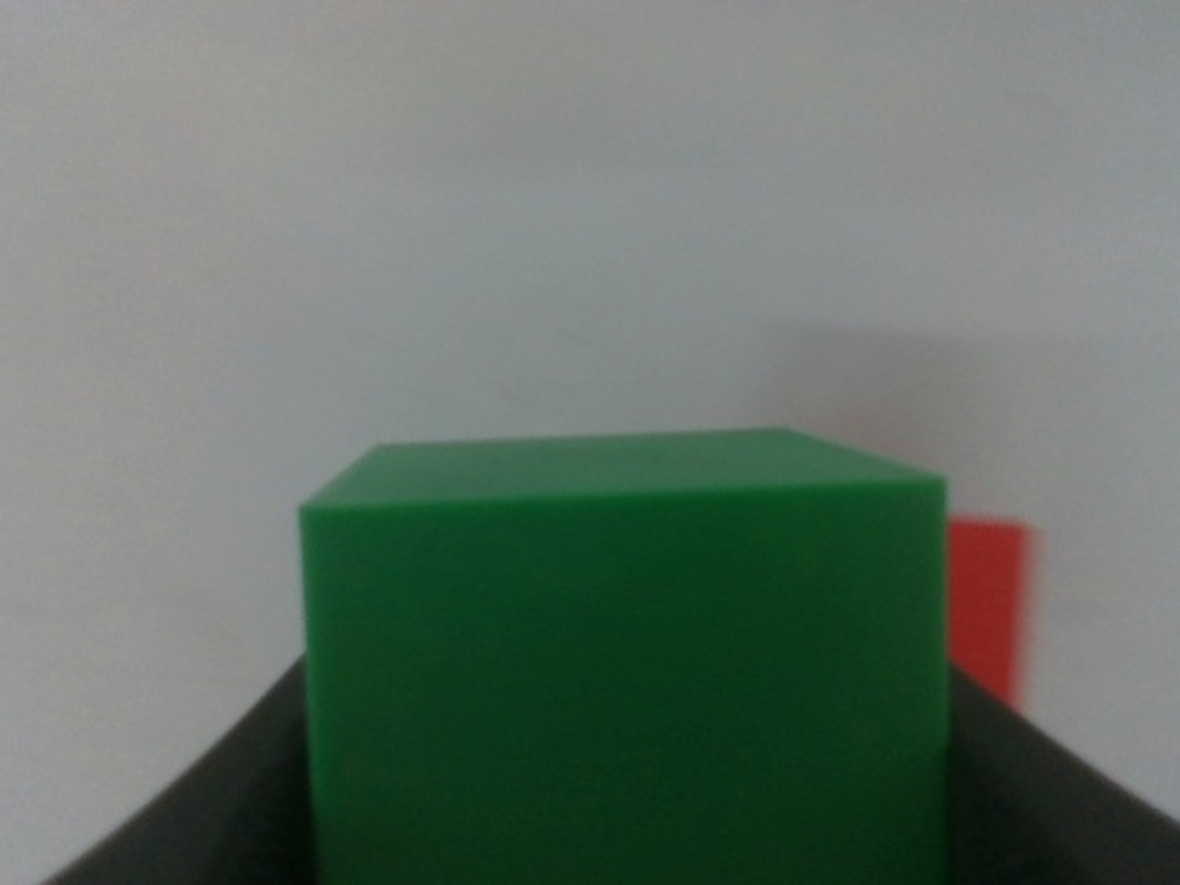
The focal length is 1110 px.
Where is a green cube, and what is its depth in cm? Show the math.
Pixel: (623, 650)
Edges: (308, 657), (945, 657)
Apparent size = 945 - 308 = 637 px
Actual size ~ 5.9 cm
Depth = focal length * actual size / apparent size = 1110 * 5.9 / 637 = 10.3 cm
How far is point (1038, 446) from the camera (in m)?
0.29
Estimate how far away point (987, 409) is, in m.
0.29
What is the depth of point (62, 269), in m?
0.25
